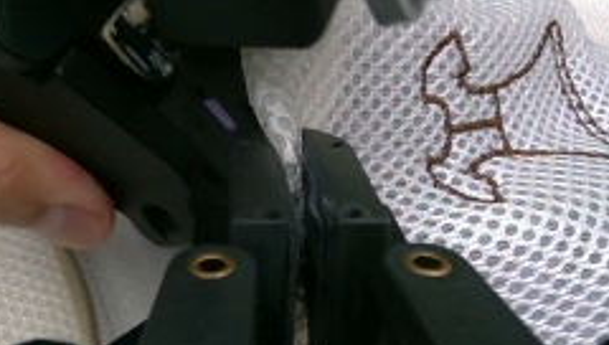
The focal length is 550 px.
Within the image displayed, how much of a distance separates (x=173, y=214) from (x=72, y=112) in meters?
0.026

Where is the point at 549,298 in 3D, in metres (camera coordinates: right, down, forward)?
(0.067, 0.035, 0.165)

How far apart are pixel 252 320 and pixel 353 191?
3.9cm

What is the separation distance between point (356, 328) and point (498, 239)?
0.271 feet

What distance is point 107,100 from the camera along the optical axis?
7.1 centimetres

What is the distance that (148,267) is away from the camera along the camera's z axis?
18.3cm

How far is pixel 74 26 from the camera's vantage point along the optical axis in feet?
0.218

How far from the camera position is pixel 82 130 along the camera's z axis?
7.3 cm

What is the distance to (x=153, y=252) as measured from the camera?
0.186m

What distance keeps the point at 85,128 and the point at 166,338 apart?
30mm

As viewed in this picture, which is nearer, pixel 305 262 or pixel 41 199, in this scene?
pixel 41 199

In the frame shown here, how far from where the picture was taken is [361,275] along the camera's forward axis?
9.6cm

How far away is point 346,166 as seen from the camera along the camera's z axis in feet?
0.382

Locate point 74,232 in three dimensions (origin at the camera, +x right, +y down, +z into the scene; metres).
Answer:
(-0.036, 0.009, 0.084)

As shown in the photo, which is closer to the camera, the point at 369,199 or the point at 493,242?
the point at 369,199

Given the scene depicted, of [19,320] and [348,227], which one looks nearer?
[348,227]

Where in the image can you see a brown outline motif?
(513, 117)

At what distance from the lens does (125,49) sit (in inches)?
2.85
